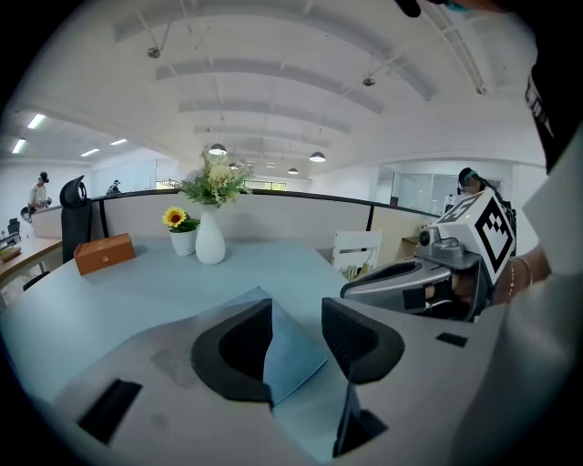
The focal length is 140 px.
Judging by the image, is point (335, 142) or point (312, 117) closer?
point (312, 117)

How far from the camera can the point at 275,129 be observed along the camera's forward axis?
4.010 m

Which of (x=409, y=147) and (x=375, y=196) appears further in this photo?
(x=375, y=196)

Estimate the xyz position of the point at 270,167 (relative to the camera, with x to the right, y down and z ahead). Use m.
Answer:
(-0.963, -2.607, 5.194)

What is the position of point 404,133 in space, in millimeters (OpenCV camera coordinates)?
(2773, -2514, 2462)

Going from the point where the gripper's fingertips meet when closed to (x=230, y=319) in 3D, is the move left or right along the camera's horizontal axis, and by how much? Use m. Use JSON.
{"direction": "left", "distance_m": 0.046}

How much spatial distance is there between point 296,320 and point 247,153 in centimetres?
589.6

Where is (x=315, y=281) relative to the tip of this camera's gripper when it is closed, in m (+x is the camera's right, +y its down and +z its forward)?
(0.057, 0.095, 0.290)

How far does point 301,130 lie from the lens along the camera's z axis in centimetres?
405.5

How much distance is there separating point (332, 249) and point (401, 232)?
79.2cm

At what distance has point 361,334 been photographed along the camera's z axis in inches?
2.39

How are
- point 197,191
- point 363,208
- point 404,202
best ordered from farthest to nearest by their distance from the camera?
point 404,202, point 363,208, point 197,191

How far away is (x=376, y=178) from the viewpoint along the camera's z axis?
3.690 m

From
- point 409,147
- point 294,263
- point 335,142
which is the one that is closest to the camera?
point 294,263

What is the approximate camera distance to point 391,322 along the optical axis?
57 mm

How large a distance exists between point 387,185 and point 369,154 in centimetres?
149.3

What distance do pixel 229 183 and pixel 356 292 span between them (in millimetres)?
385

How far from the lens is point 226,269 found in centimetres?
40.6

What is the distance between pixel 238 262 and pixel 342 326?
1.471ft

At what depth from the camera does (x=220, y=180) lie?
340 mm

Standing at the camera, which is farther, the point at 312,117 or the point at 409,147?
the point at 312,117

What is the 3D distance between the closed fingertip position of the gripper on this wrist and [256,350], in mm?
57

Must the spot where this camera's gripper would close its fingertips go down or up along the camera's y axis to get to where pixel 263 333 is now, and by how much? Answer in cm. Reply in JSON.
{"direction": "down", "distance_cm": 2.4}

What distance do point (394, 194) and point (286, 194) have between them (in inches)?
209.72

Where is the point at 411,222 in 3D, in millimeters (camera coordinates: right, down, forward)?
(1169, -101, 1131)

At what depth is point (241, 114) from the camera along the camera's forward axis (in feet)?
10.289

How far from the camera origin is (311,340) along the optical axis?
7.64 inches
